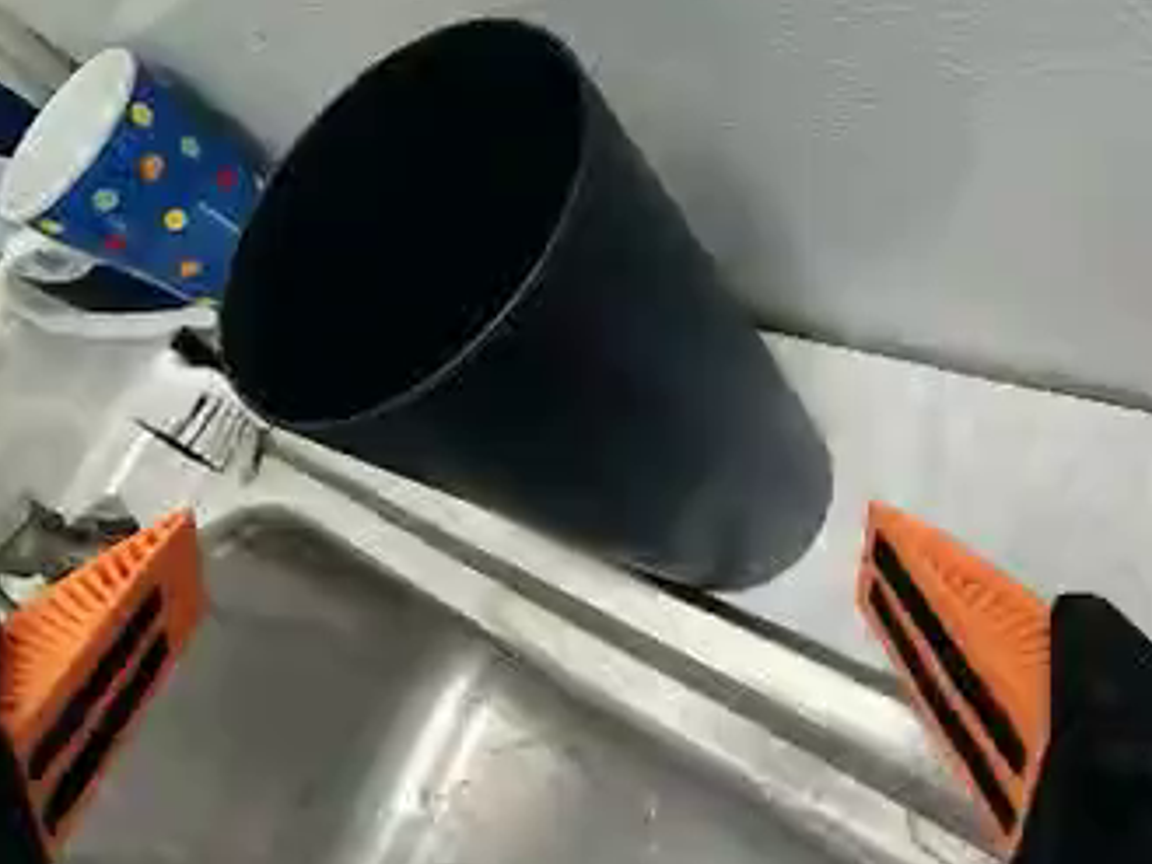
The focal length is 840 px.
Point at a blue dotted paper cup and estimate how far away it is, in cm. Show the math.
Position in the image: (127, 173)
Opposite edges: (99, 260), (180, 86)
Size in pixels = √((180 - 99)² + (260 - 86)²) = 192 px
True size ≈ 8.4 cm
Distance from the camera = focal length · true size / size in pixels = 840 · 8.4 / 192 = 36.8 cm
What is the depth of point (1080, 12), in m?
0.126
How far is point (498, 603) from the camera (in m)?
0.304
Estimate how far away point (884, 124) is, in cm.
17.1
